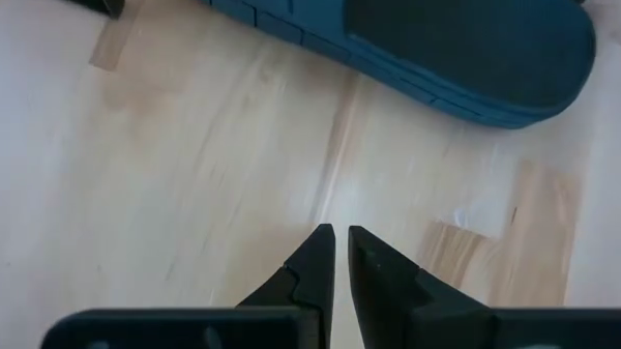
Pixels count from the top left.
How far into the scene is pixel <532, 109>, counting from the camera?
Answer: Approx. 163 millimetres.
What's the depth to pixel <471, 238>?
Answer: Approx. 172 millimetres.
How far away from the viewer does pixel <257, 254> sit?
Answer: Approx. 153 millimetres.
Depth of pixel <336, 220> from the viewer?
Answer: Approx. 161 millimetres.
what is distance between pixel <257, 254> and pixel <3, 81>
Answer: Approx. 133 millimetres.
